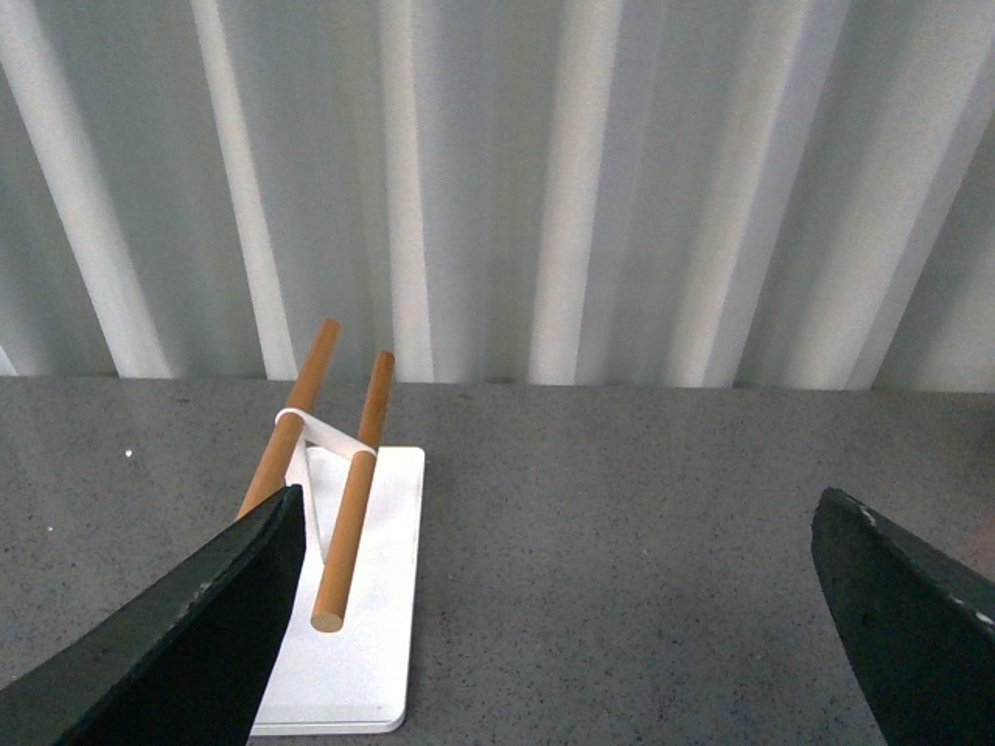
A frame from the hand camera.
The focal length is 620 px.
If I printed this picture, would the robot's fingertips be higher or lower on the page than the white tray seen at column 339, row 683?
higher

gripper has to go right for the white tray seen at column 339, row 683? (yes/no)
no

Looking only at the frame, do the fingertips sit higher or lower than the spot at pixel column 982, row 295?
lower

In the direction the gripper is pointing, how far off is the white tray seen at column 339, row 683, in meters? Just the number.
0.153

